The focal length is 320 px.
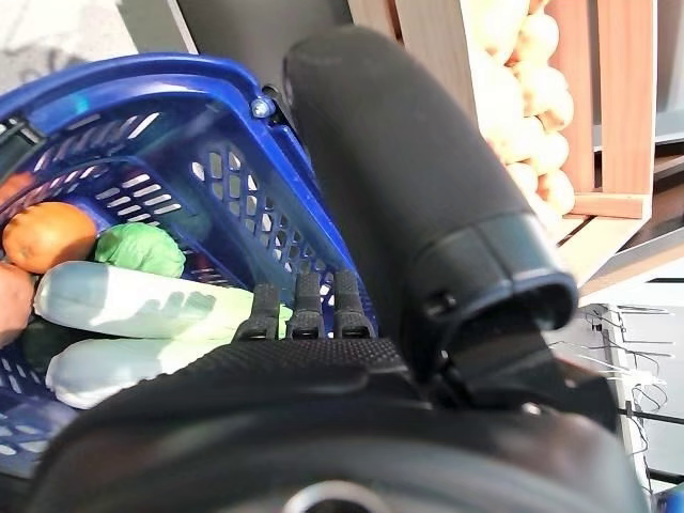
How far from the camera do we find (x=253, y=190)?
1.077 ft

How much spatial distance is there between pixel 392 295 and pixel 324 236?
0.971 ft

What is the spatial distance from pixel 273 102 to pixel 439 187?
9.84 inches

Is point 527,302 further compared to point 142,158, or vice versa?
point 142,158

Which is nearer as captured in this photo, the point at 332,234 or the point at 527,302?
the point at 527,302

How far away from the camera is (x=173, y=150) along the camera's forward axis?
12.07 inches

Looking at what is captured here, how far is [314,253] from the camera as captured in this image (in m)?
0.38

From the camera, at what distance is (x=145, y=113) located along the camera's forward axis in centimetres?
23.2

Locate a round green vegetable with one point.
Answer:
[138, 249]

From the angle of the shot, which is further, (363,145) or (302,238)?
(302,238)

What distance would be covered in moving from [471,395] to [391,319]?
1.9 centimetres

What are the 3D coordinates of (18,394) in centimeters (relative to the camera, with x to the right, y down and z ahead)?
(-25.8, 11.6, 25.9)

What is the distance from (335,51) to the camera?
0.08m

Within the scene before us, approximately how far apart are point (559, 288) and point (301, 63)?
0.251 ft

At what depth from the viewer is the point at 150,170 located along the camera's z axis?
337 mm

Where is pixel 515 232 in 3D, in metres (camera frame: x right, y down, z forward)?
(0.029, -0.003, 0.054)

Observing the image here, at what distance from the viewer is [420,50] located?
275 mm

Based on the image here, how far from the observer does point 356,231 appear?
0.07 m
